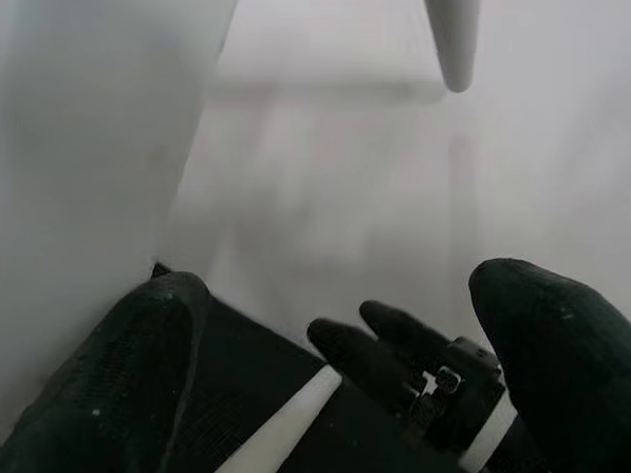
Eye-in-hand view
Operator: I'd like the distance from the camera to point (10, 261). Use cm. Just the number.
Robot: 6.6
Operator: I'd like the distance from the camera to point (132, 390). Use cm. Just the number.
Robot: 6.3
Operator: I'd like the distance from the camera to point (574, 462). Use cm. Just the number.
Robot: 6.5
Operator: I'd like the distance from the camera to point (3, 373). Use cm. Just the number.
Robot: 7.0
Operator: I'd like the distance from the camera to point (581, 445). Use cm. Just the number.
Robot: 6.3
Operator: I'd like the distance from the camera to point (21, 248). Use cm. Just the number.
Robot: 6.6
